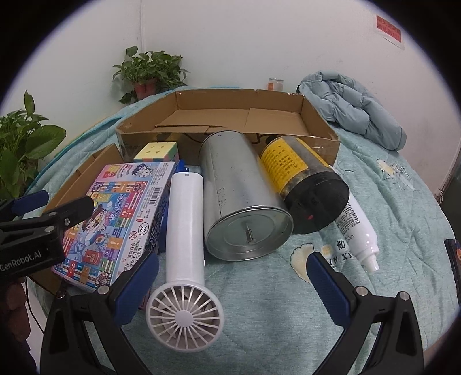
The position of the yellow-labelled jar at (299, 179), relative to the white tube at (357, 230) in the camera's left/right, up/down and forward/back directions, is 3 inches to the left, 2 inches up and 0 inches forward.
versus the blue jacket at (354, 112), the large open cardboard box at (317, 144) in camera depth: closer
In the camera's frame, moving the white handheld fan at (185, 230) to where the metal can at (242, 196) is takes 2 inches to the right, 1 inch up and 0 inches forward.
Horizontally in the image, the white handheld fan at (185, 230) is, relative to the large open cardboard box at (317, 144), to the left.
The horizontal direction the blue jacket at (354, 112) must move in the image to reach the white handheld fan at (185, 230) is left.
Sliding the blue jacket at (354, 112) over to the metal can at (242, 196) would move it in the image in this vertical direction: down.
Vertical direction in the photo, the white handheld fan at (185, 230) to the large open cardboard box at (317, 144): up.
